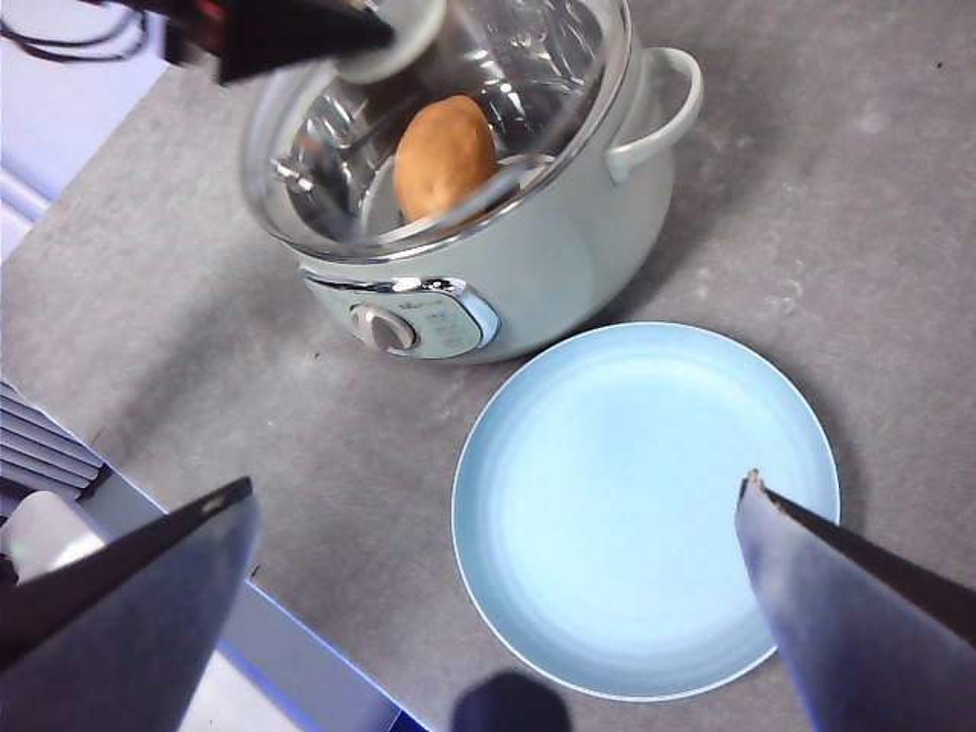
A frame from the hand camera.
Approach-axis distance from fingertips to the potato near (443,154), please. Approximately 31.2cm.
sideways move needed to align with the potato near (443,154)? From here, 3.3cm left.
